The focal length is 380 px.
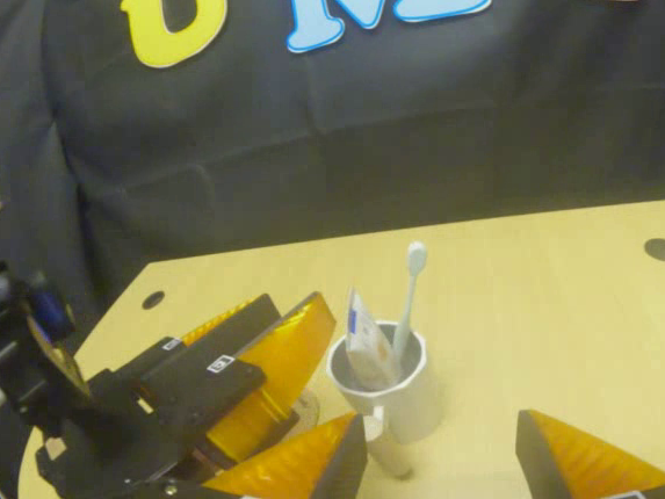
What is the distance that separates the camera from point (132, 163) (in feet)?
2.501

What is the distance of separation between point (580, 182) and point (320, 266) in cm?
46.2

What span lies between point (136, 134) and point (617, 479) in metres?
0.930

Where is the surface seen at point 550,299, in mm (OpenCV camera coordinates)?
(233, 63, 347)

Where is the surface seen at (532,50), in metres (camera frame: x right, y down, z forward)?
(0.272, -0.350, 0.424)

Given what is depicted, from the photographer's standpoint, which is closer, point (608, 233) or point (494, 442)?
point (494, 442)

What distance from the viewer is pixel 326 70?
21.74 inches

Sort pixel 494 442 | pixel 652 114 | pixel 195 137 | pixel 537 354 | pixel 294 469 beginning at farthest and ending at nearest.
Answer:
pixel 195 137, pixel 652 114, pixel 537 354, pixel 494 442, pixel 294 469

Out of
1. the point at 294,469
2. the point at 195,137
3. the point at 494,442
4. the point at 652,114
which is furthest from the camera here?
the point at 195,137

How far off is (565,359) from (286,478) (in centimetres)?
29.2

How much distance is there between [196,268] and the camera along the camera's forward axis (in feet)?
2.237

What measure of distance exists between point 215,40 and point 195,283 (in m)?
0.504

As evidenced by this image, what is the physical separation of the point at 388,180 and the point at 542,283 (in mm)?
344

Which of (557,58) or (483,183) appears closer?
(557,58)

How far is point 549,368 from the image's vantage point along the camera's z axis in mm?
274

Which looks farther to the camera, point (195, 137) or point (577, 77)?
point (195, 137)

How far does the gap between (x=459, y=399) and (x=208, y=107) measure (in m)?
0.688

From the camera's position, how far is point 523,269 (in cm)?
40.6

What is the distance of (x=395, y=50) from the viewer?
498 mm

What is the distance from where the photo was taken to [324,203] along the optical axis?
691 millimetres

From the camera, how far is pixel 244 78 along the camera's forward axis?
0.602 meters

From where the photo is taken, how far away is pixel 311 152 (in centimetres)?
64.3

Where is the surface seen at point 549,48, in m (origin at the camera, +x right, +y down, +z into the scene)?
(0.297, -0.356, 0.411)
